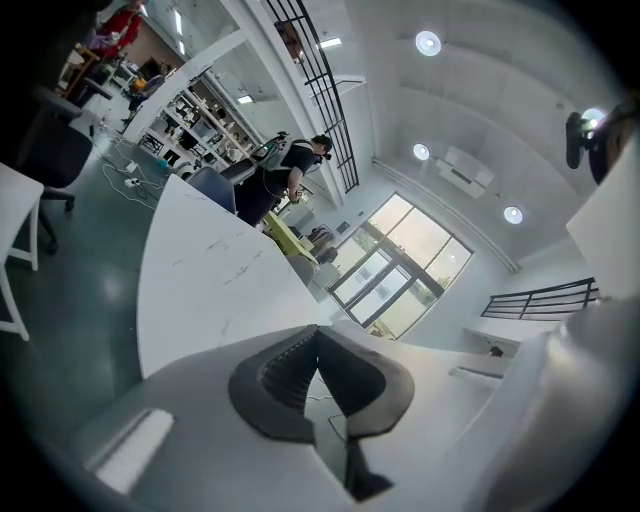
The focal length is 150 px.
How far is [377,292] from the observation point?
13.943ft

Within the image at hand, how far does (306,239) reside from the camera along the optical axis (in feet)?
7.129

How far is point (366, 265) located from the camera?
4.558 metres

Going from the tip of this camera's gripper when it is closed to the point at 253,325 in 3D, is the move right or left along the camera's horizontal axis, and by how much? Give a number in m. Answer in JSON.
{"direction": "left", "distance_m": 0.143}

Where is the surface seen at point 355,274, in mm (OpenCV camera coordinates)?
(1129, 678, 4586)

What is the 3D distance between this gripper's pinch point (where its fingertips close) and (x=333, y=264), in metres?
4.777

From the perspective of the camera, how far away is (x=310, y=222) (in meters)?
5.321

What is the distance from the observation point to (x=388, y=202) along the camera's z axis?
4.840 metres

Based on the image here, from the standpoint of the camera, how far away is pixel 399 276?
4170 millimetres

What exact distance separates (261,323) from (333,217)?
5.079 metres

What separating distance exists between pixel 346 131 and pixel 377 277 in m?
4.225

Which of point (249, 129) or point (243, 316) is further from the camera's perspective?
point (249, 129)

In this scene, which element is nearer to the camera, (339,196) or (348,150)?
(348,150)

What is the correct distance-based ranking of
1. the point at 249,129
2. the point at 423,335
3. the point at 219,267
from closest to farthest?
the point at 219,267 → the point at 249,129 → the point at 423,335

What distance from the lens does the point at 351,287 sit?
4.519 metres

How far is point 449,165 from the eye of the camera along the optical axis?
2.936 metres

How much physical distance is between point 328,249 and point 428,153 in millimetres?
3939

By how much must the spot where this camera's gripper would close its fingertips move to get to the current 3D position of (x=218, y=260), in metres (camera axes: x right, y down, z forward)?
(-0.264, -0.033, 0.234)

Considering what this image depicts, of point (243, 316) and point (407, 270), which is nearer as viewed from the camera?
point (243, 316)

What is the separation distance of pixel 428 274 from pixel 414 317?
52.36 inches

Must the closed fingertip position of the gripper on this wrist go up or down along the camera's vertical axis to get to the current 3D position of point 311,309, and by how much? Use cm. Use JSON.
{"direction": "down", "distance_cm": 18.1}

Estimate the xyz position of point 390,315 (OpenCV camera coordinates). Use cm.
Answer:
(206.6, 182.3, 395.7)

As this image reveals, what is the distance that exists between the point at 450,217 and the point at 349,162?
3.748m

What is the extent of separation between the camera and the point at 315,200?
554.4cm

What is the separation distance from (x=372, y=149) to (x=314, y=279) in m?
4.828

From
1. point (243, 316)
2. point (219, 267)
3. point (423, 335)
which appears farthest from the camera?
point (423, 335)

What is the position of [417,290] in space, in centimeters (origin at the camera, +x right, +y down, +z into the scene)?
(287.5, 110.8, 390.1)
